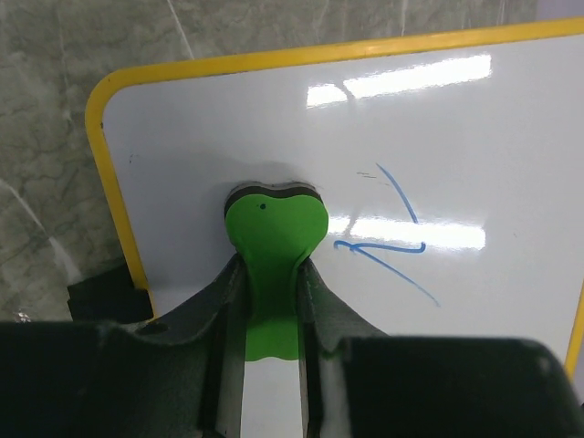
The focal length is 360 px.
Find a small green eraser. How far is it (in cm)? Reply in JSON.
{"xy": [276, 224], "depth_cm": 12.8}
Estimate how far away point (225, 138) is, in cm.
13.4
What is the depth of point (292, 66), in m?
0.129
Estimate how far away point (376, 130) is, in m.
0.139
